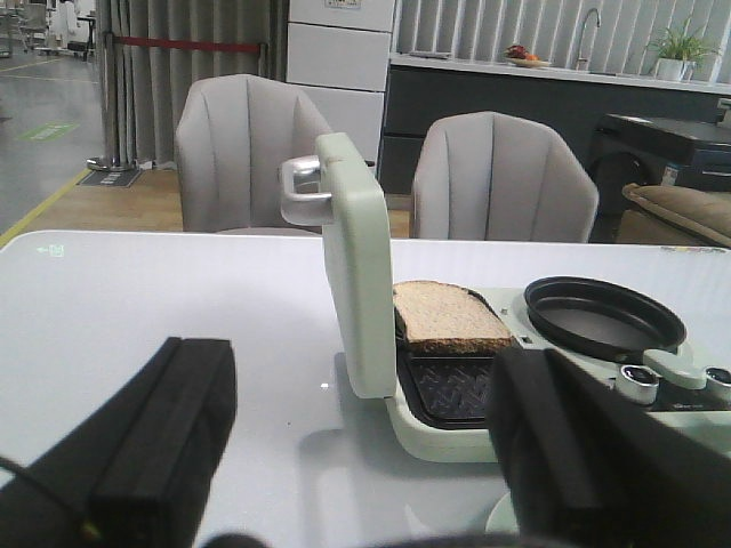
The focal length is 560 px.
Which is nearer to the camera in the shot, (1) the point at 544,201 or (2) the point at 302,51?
(1) the point at 544,201

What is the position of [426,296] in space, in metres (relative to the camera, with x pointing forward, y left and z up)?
(0.618, -0.067, -0.053)

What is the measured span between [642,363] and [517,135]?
1.015m

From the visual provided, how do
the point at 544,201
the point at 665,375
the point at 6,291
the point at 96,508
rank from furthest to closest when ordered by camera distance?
the point at 544,201
the point at 6,291
the point at 665,375
the point at 96,508

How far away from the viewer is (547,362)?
0.350ft

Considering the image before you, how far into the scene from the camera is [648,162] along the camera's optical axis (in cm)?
210.3

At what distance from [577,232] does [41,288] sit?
1.168 metres

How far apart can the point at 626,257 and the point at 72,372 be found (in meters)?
0.883

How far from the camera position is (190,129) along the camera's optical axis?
5.102ft

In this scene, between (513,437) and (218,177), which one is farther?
(218,177)

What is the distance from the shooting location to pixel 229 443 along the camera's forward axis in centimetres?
47.7

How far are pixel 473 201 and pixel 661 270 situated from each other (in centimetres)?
57.4

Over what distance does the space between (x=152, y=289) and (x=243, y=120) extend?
1080mm

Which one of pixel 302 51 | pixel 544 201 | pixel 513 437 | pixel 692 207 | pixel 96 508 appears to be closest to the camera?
pixel 96 508

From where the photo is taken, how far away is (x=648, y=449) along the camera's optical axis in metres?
0.077

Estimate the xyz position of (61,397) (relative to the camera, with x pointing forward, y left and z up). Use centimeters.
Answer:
(51.2, 27.7, -13.5)

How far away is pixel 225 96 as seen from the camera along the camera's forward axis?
1.663m

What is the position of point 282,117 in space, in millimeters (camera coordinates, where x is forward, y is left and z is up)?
(1718, 257, 403)

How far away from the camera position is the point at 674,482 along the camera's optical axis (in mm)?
70

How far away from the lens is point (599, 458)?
8.5 centimetres

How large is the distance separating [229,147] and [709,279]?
4.184ft

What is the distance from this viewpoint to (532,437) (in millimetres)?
92

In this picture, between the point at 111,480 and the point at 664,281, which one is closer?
the point at 111,480
